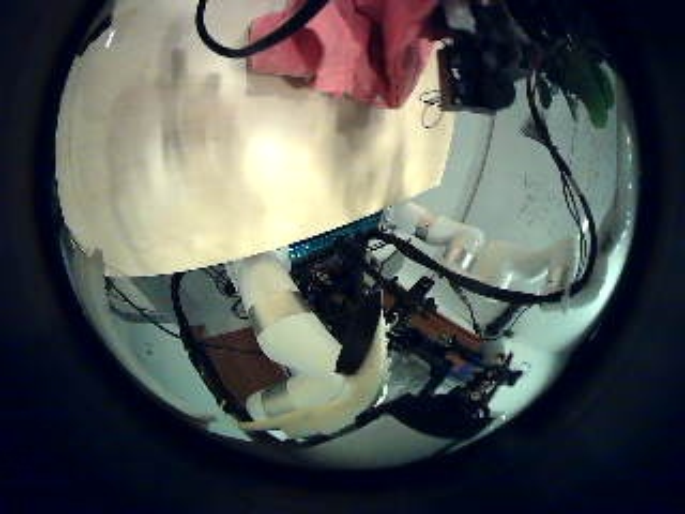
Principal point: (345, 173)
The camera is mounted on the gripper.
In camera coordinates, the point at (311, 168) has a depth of 251 mm.
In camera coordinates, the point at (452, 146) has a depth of 1027 mm.
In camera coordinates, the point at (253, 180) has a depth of 197 mm.
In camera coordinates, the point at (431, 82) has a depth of 414 mm.
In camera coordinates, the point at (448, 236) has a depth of 384 mm.
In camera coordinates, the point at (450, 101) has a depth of 118 mm.
